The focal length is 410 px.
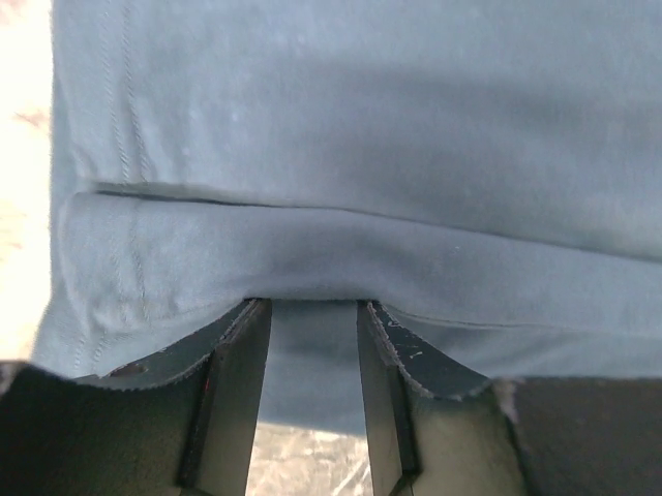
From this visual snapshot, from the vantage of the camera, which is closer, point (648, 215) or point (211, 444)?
point (211, 444)

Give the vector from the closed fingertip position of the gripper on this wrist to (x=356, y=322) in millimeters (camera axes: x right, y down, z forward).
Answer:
(17, 11, 12)

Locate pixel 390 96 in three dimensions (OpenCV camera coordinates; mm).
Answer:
(20, -52, 135)

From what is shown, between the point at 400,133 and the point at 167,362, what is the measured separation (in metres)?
0.102

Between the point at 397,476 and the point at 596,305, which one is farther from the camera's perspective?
the point at 596,305

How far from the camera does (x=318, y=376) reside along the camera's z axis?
169mm

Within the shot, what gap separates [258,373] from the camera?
0.122m

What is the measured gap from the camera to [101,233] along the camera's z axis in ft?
0.466

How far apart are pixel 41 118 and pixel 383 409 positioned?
0.142 meters

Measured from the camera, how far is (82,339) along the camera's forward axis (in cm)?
15.8

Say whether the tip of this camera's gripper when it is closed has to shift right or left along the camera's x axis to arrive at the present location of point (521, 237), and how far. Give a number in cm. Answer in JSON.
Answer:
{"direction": "right", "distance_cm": 8.0}

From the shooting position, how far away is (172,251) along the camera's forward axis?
145 mm

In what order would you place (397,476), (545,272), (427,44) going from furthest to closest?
1. (545,272)
2. (427,44)
3. (397,476)

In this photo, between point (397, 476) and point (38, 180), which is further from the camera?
point (38, 180)

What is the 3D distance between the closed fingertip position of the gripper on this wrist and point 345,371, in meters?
0.040

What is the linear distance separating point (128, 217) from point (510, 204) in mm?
136

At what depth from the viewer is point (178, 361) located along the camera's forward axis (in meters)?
0.081

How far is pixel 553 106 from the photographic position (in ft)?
0.455

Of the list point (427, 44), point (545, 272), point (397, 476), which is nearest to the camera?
point (397, 476)

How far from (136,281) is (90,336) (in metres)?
0.034

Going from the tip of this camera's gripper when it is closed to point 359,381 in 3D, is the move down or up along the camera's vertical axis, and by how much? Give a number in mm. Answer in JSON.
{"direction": "down", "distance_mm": 38}

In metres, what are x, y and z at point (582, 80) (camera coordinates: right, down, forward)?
(0.086, -0.058, 0.136)

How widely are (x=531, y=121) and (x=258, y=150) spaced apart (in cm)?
9.5

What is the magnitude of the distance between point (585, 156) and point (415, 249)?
0.069m

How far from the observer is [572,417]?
3.1 cm

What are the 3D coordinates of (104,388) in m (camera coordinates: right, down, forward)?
(-0.023, 0.014, 0.041)

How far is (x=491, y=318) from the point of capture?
158 millimetres
